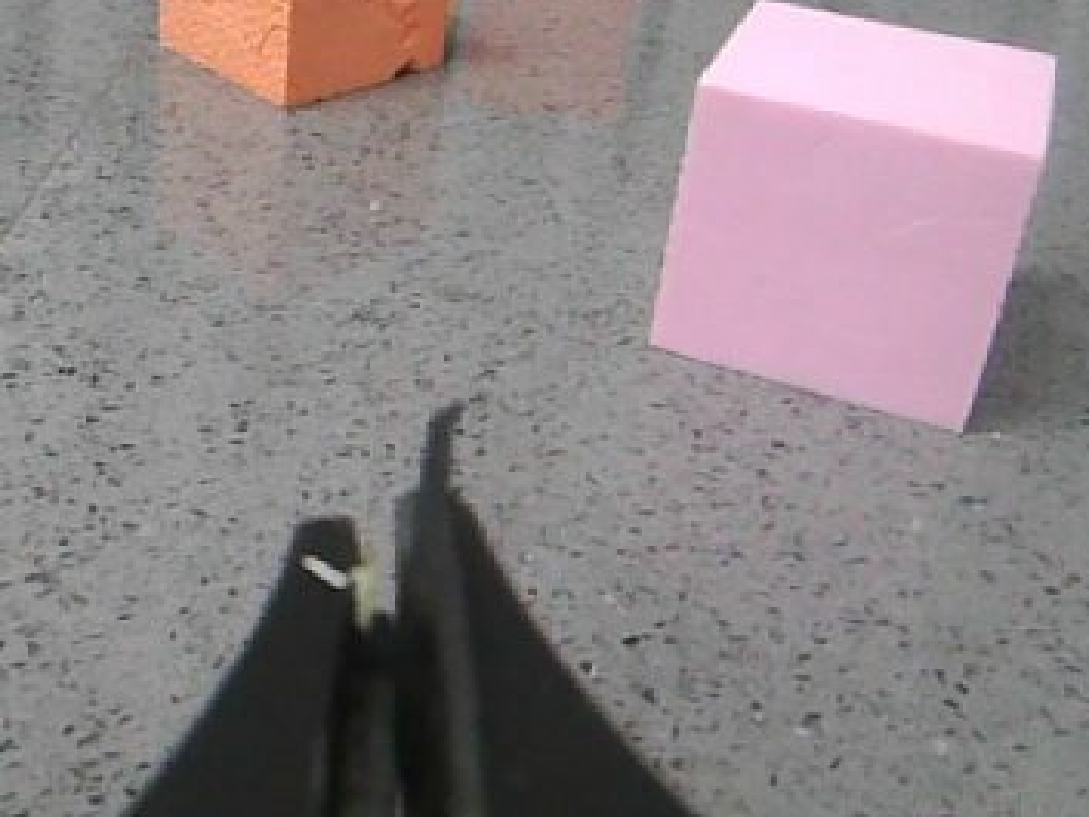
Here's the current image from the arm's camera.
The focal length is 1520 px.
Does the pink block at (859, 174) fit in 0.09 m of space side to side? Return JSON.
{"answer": true}

